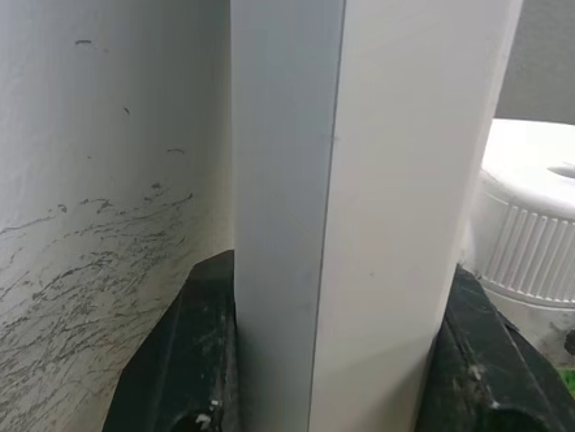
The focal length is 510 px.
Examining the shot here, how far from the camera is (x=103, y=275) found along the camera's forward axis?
9.4cm

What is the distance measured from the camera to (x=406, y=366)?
0.225 feet

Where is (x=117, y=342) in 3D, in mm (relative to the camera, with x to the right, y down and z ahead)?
(-36, 27, 107)

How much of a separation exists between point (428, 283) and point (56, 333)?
0.07 metres

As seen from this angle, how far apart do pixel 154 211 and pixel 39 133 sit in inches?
1.25

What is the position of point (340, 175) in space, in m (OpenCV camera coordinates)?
(0.006, -0.004, 0.056)

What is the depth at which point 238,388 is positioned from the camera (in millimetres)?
72

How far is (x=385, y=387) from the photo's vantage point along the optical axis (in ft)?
0.23

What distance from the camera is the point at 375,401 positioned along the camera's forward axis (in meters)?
0.07

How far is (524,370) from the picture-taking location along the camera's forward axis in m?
0.06

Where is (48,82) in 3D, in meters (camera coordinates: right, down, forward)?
(-0.032, -0.018, 0.068)

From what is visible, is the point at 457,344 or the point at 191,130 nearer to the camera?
the point at 457,344

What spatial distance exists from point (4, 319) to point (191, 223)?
4.3cm

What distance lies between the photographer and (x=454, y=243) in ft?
0.20

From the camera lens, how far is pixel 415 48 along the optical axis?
53 millimetres

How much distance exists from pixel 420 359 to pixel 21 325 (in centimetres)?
6.3

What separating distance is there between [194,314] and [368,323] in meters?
0.02

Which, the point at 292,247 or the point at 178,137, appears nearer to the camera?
the point at 292,247

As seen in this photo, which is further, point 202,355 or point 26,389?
point 26,389

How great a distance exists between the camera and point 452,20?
0.05 metres

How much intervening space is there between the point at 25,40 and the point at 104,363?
2.69 inches
